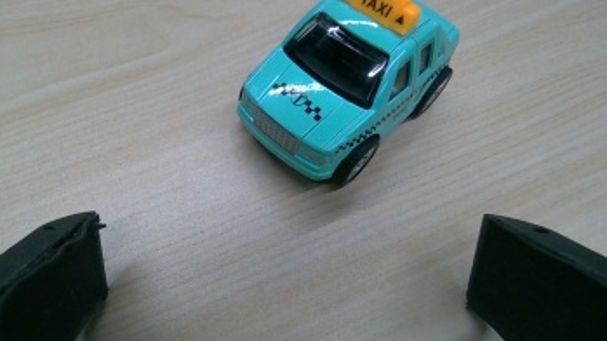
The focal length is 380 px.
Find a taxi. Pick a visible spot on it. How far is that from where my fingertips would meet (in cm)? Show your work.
Where the fingertips would meet: pixel (286, 230), depth ≈ 11.2 cm
Taxi: pixel (345, 82), depth ≈ 10.4 cm
Forward = object depth - fingertip depth = 10.4 - 11.2 = -0.8 cm
Right of the fingertips ≈ 1.6 cm
Down from the fingertips ≈ -4.1 cm
Total distance = √(forward² + right² + down²) = √((-0.8)² + 1.6² + (-4.1)²) = 4.5 cm
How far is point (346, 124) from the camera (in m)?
0.10
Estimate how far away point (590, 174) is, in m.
0.12
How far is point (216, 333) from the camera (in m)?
0.10
